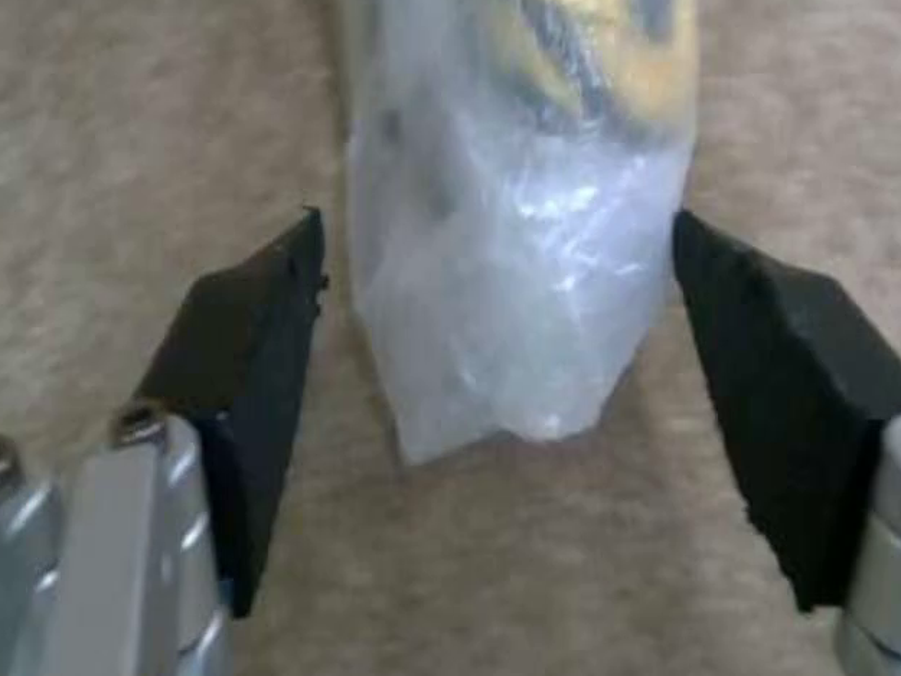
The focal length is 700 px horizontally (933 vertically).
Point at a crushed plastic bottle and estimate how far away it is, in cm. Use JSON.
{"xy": [522, 182], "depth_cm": 12.0}
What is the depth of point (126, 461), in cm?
7.3
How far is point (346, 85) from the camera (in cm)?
18.0
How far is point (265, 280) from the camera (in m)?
0.105
